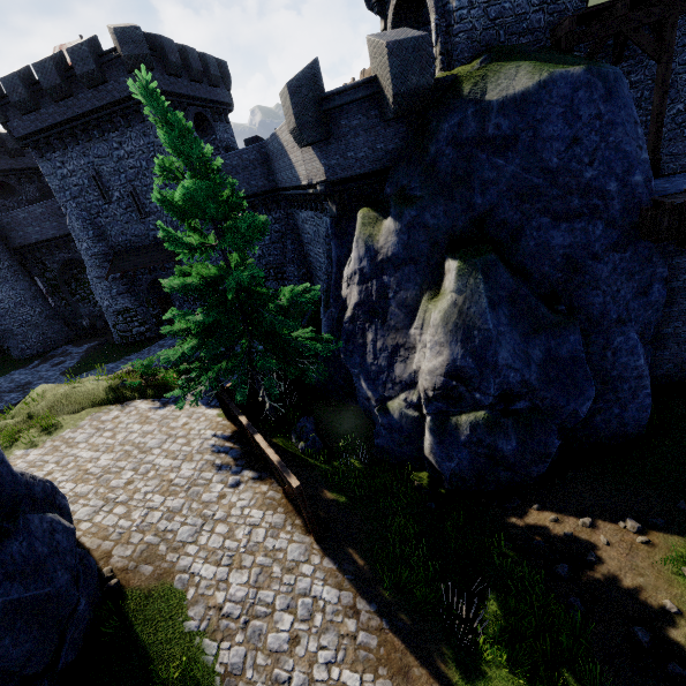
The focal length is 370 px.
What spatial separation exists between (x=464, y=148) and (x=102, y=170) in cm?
2345

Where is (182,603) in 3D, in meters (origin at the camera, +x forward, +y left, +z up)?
(7.70, 3.40, -5.53)

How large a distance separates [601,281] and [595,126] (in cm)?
408

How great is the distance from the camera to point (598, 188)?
10.0 metres

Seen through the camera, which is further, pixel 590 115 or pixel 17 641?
pixel 590 115

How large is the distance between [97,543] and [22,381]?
80.1 feet

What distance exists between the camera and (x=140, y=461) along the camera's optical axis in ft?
36.6

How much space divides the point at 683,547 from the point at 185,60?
107 feet

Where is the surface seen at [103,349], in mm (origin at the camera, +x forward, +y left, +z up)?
(28412, 18566, -558)

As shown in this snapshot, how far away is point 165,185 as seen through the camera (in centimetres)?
2341

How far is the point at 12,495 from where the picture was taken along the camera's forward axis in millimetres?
5980

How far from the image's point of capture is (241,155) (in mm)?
22772

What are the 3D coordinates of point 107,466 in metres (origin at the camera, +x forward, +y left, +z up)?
(11.05, 7.12, -3.74)

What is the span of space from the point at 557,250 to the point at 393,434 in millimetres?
7137

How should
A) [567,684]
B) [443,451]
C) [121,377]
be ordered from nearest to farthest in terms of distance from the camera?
[567,684], [443,451], [121,377]

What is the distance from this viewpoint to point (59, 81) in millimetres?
20689

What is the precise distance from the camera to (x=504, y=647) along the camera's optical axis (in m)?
6.89

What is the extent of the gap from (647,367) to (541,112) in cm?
772

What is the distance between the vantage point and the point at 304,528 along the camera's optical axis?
9.05 meters

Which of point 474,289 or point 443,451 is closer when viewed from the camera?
point 474,289

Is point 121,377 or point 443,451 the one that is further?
point 121,377

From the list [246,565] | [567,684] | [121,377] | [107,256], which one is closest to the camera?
[567,684]

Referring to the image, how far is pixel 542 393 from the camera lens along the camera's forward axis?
31.9 feet
